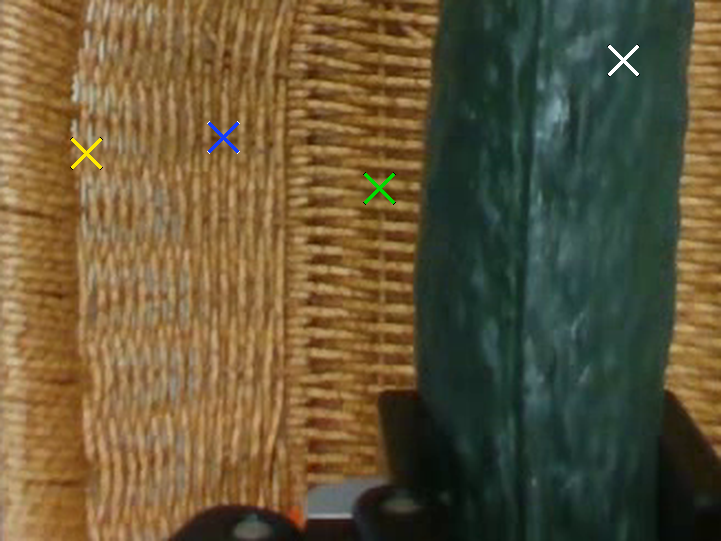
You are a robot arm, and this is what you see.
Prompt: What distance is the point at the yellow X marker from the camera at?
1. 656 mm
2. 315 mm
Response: 2

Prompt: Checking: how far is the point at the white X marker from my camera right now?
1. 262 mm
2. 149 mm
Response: 2

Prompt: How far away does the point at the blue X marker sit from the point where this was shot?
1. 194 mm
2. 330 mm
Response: 2

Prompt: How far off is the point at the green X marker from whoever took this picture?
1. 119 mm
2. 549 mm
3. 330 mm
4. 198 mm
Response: 3

